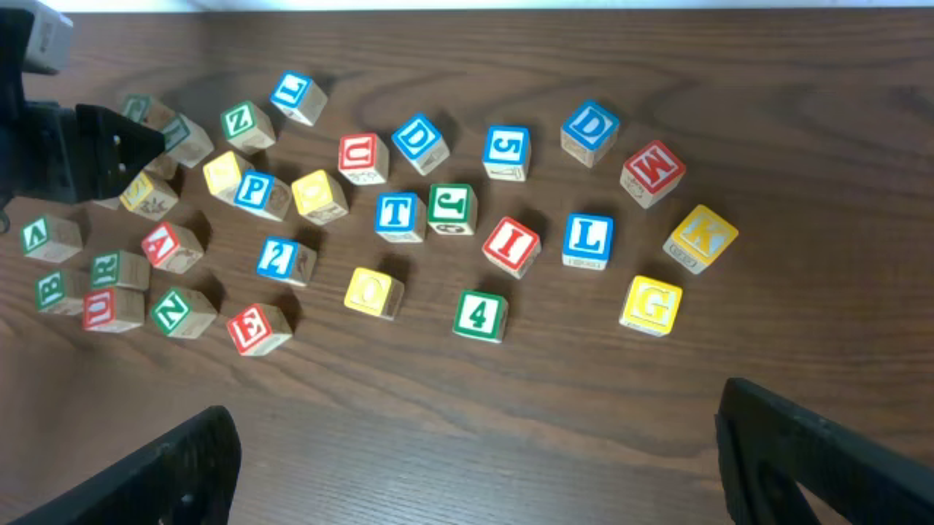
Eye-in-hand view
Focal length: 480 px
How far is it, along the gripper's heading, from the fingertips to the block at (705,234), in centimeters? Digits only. 21.1
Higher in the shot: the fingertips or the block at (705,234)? the block at (705,234)
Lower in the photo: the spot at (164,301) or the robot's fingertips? the robot's fingertips
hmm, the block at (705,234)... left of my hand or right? right
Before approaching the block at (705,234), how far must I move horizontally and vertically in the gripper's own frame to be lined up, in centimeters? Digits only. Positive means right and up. [15.4, -3.9]
